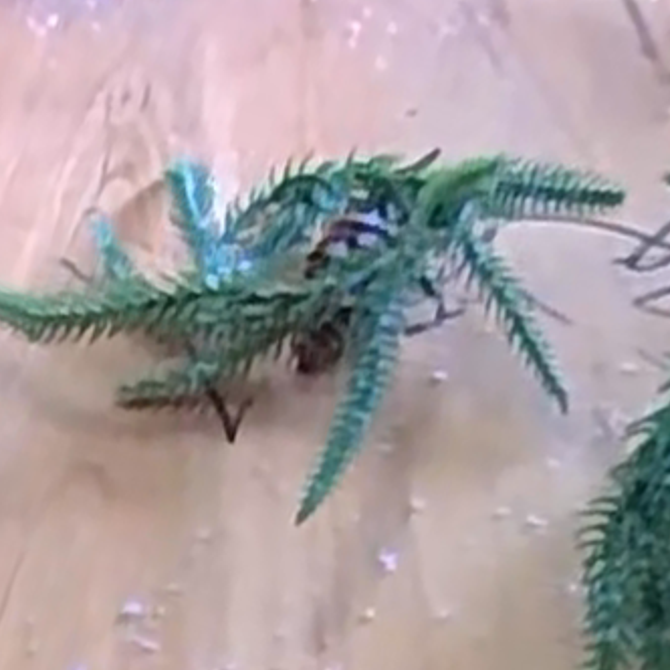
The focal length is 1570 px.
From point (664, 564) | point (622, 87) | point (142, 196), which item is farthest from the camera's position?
point (622, 87)

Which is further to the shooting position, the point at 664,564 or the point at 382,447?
the point at 382,447

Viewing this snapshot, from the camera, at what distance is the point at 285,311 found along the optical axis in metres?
0.34

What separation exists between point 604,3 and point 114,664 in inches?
11.50

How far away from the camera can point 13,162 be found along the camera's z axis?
0.43 metres

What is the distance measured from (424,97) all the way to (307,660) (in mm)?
222

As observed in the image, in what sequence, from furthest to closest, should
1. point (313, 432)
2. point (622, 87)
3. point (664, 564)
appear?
point (622, 87) → point (313, 432) → point (664, 564)

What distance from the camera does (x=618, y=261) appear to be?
1.275 feet

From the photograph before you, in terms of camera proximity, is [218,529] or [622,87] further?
[622,87]

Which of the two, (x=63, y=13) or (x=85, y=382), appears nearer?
(x=85, y=382)

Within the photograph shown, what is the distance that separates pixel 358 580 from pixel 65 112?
20.9 centimetres

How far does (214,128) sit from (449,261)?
119mm

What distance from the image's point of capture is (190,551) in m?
0.31

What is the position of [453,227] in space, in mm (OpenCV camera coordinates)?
(25, -23, 349)

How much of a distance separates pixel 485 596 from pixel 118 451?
88 mm

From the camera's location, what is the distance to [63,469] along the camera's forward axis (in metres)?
0.33

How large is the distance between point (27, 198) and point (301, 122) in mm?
85

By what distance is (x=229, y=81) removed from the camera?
1.535 ft

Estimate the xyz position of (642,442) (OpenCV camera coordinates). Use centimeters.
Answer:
(5.8, 2.1, 30.1)

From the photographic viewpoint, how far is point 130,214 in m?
0.42

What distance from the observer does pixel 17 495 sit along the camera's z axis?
326mm

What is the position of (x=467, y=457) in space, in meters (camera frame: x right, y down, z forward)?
(0.028, 0.026, 0.333)

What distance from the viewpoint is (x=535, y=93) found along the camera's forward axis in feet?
1.55
